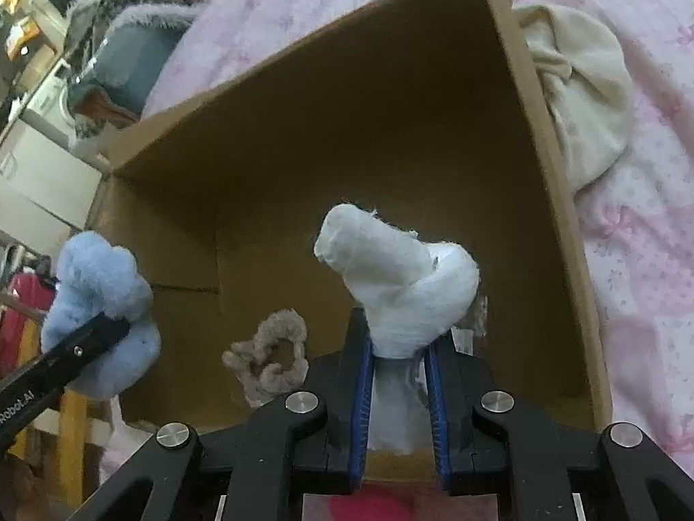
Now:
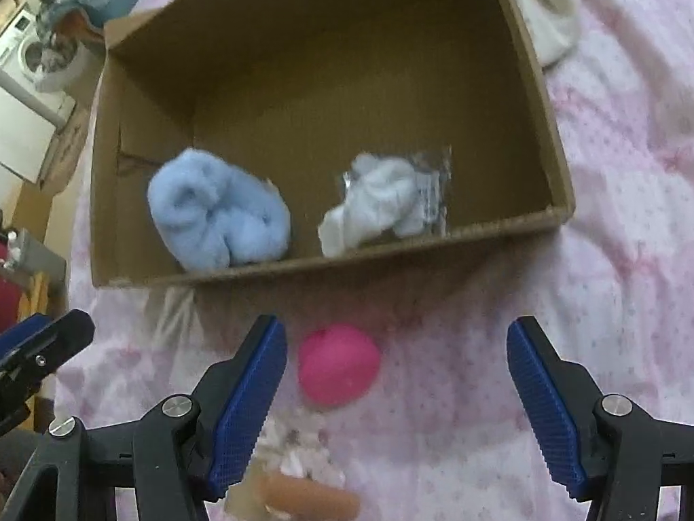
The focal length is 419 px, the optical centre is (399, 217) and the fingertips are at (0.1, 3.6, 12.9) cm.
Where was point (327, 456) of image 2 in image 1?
out of view
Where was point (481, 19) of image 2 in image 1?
[518, 131]
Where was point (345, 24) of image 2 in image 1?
[367, 133]
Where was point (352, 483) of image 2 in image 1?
out of view
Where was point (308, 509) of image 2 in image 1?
out of view
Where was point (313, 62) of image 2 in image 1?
[335, 179]
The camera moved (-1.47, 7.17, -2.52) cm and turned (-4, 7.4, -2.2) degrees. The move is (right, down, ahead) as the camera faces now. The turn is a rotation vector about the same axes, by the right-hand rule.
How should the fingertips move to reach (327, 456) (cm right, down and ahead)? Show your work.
Same point in image 1: out of view, so can't triangulate
Depth: about 20.4 cm
Right of the camera: about -4.1 cm
Down from the camera: about 13.3 cm
From the fingertips = (right, down, depth) - fingertips = (-4.1, 13.3, 20.4) - (0.1, 3.6, 12.9) = (-4.2, 9.7, 7.5) cm
If I closed now, would that point be between the fingertips? no
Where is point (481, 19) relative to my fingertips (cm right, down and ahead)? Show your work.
Same point in image 1: (518, 131)
Lens distortion: too large to triangulate
Depth: about 25.7 cm
Right of the camera: about 5.5 cm
Down from the camera: about -13.4 cm
From the fingertips = (right, down, depth) - fingertips = (5.5, -13.4, 25.7) - (0.1, 3.6, 12.9) = (5.4, -17.0, 12.8) cm
If I closed now, would that point be between the fingertips? no
